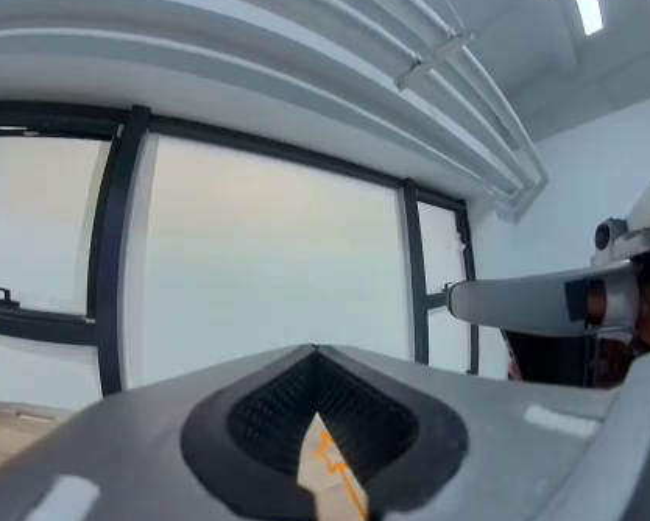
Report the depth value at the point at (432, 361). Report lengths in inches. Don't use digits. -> Sixty-three inches.
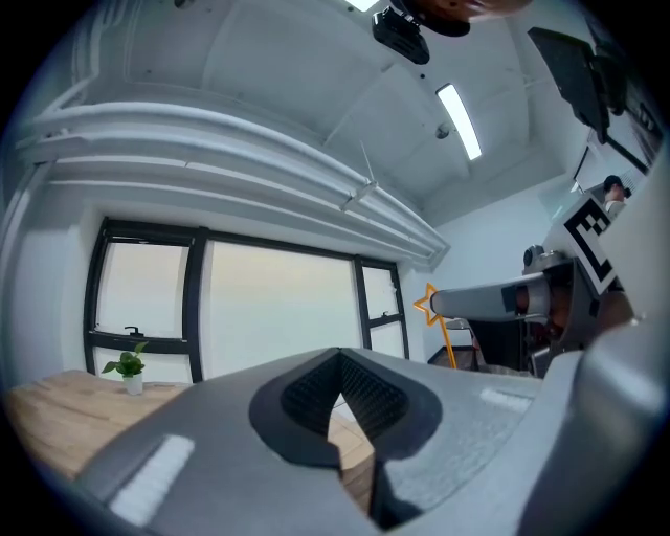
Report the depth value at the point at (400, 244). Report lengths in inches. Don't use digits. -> Eighty-six inches.
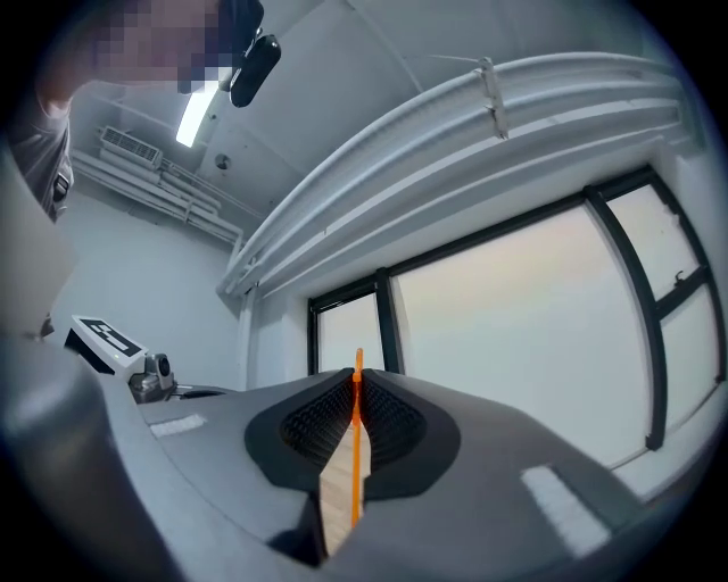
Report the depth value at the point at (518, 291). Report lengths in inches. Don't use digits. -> Thirty-one inches.
